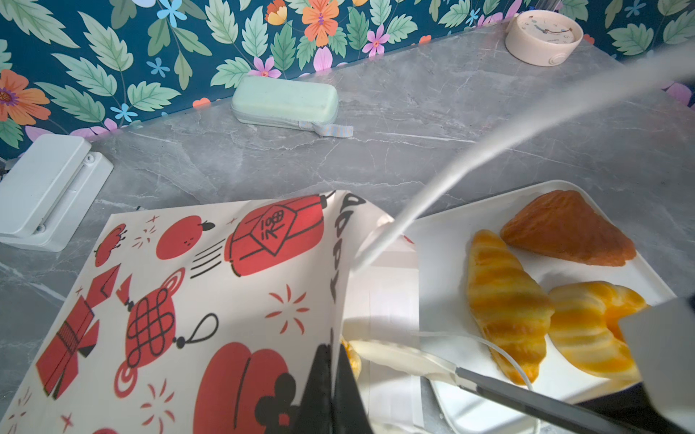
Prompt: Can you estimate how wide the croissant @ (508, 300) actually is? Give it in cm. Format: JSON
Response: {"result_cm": 7.2}

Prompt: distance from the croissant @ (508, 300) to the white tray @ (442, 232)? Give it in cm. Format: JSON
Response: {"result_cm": 10.6}

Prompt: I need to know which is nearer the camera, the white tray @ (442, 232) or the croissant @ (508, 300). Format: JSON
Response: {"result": "croissant"}

